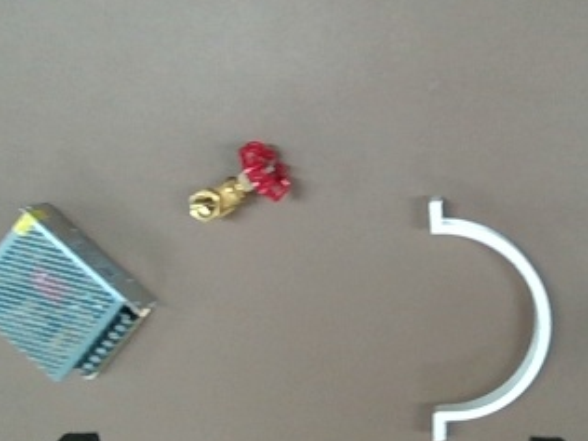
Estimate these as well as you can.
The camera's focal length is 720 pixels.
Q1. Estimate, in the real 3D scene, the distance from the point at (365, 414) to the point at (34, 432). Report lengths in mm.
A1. 306 millimeters

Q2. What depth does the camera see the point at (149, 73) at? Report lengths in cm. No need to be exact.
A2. 61 centimeters

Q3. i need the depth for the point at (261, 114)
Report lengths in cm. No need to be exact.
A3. 59 centimeters

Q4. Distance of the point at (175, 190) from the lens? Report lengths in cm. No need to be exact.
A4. 62 centimeters

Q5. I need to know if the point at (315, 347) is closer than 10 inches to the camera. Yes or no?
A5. no

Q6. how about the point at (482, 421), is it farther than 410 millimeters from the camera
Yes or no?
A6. yes

